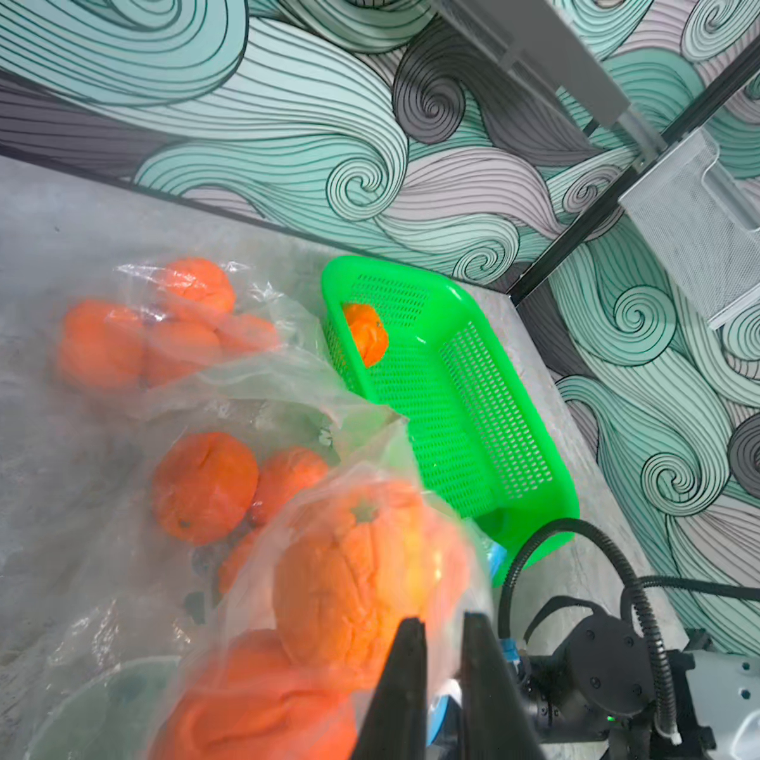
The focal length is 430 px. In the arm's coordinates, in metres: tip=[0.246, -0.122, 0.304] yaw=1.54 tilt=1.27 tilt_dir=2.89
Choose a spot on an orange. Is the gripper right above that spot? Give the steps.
Orange: at (204, 484)
Where the gripper would land: (173, 737)
Gap right in the picture ≈ -0.042 m, ignoring height (the point only appears right of the landing spot because of the viewpoint)
Gap up in the picture ≈ 0.131 m
Picture right, in the arm's axes = (cos(yaw), sin(yaw)) = (cos(1.54), sin(1.54)) = (0.031, 1.000)
Picture up, in the arm's axes = (-sin(yaw), cos(yaw)) = (-1.000, 0.031)
Move = gap right * picture right + gap up * picture up = -0.042 * (0.031, 1.000) + 0.131 * (-1.000, 0.031) = (-0.132, -0.038) m
Goal = tip + move = (0.246, -0.122) + (-0.132, -0.038) = (0.114, -0.160) m
Distance to move = sqrt((-0.132)^2 + (-0.038)^2) = 0.137 m
Lined up (within 0.02 m)? 0.137 >= 0.02, so no
